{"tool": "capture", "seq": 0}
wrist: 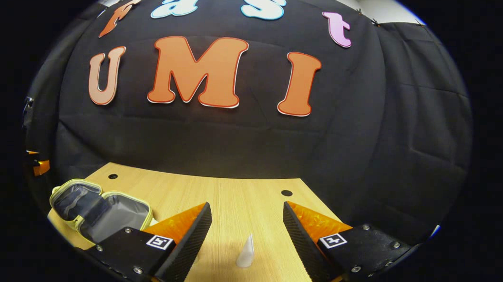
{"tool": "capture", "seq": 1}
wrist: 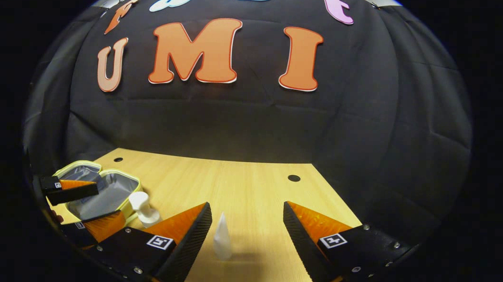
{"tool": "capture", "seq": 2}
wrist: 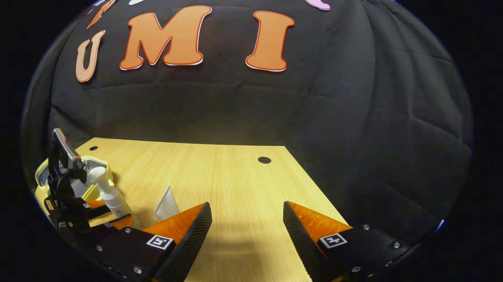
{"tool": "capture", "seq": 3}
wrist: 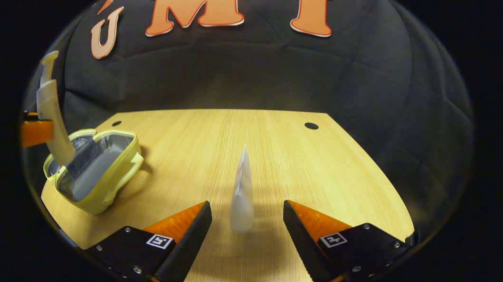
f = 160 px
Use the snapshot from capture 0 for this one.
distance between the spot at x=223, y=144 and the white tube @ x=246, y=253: 48.3 cm
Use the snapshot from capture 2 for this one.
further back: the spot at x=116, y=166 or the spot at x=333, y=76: the spot at x=333, y=76
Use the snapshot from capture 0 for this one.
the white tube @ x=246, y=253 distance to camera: 21.7 cm
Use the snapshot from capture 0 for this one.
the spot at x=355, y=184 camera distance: 73.8 cm
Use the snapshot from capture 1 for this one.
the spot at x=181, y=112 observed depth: 56.5 cm
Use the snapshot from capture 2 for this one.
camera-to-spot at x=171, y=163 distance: 50.2 cm
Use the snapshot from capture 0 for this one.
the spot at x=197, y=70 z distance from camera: 47.5 cm
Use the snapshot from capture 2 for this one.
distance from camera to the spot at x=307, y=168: 78.9 cm
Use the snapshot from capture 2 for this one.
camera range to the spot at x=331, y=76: 56.2 cm
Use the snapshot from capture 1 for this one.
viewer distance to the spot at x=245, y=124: 60.9 cm
